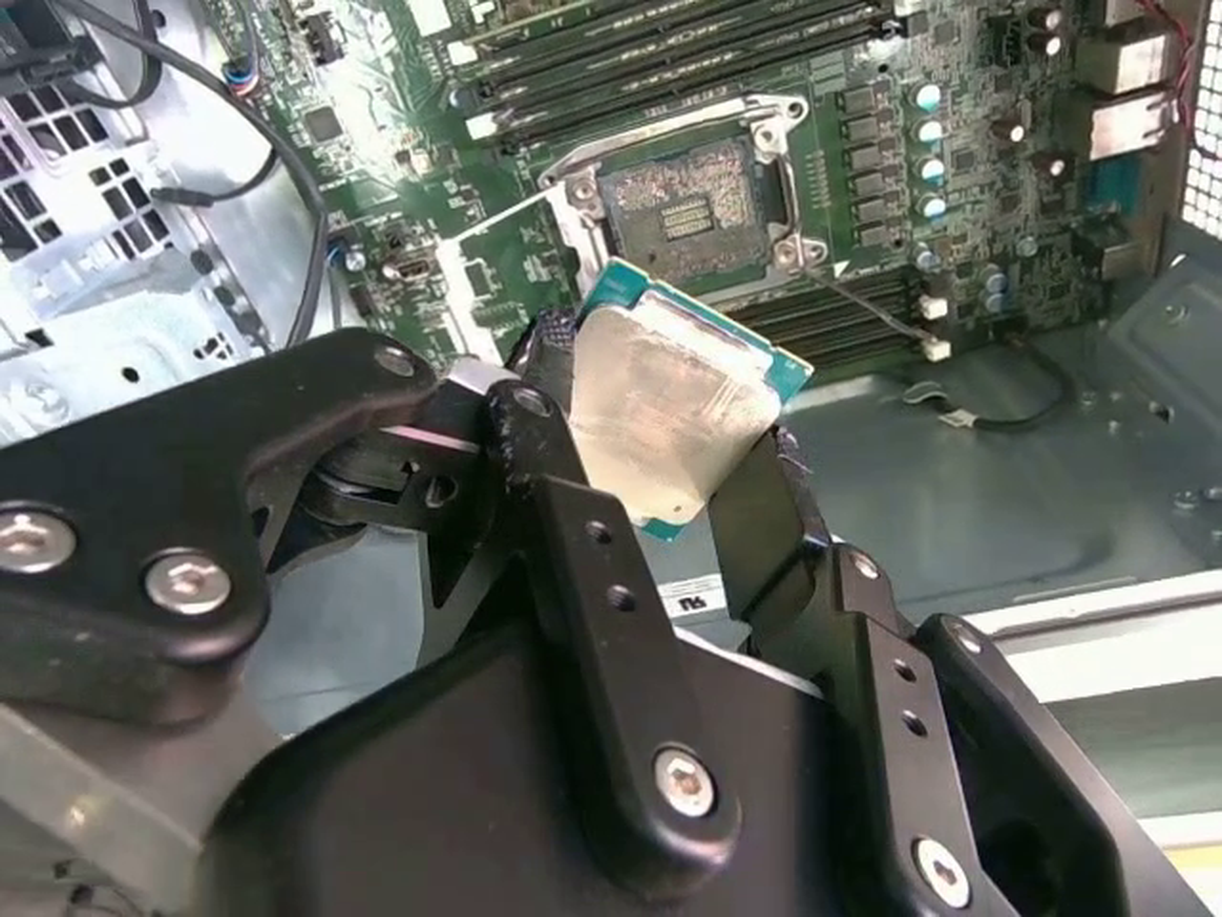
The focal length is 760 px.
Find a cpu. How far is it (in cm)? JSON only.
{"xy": [659, 409], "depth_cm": 14.6}
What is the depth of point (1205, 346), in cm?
23.3
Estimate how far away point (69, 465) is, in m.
0.064
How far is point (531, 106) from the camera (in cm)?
27.2
